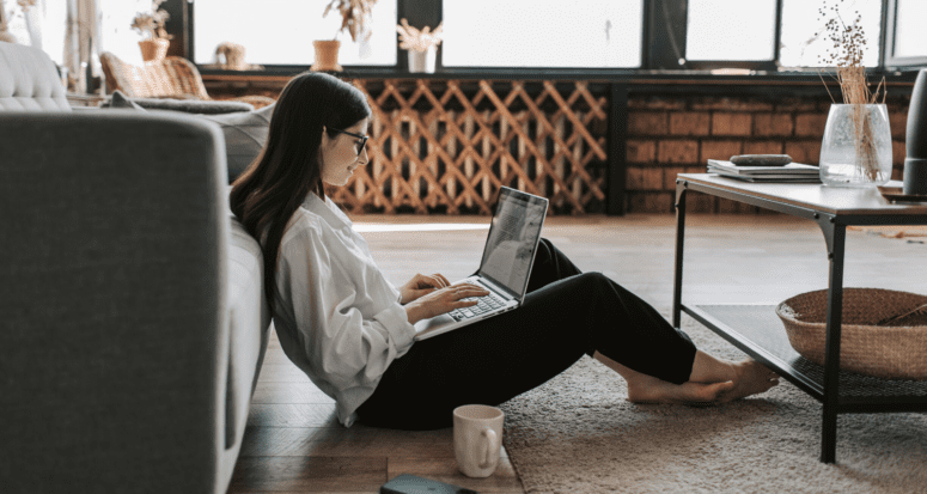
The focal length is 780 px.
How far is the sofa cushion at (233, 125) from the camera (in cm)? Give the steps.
Edges: (109, 106), (270, 119)
Actual span: about 37.4 cm
Span in pixels = sqrt((270 - 109)^2 + (119 - 106)^2) = 162 px
Distance from the camera = focal length * actual span / span in pixels = 780 * 37.4 / 162 = 180.1 cm
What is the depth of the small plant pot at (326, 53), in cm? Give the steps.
Edges: (326, 39), (326, 72)
Actual span: about 15.9 cm
Span in pixels = 72 - 39 = 33 px
Distance from the camera = focal length * actual span / span in pixels = 780 * 15.9 / 33 = 375.8 cm
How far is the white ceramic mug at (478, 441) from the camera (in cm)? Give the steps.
Edges: (478, 404), (478, 478)
Actual span: about 9.7 cm
Span in pixels = 478 - 404 = 74 px
Distance from the camera = focal length * actual span / span in pixels = 780 * 9.7 / 74 = 102.2 cm
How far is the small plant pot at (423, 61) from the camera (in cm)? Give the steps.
Edges: (407, 59), (436, 59)
Actual span: about 14.6 cm
Span in pixels = 436 - 407 = 29 px
Distance from the camera = focal length * actual span / span in pixels = 780 * 14.6 / 29 = 392.7 cm
